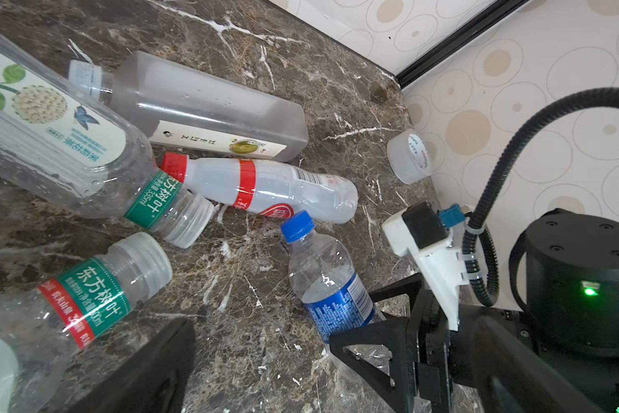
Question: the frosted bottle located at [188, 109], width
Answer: Looks like 6.6 cm.

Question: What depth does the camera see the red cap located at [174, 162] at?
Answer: Its depth is about 23.4 cm.

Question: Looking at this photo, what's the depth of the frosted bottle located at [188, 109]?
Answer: Around 23.3 cm.

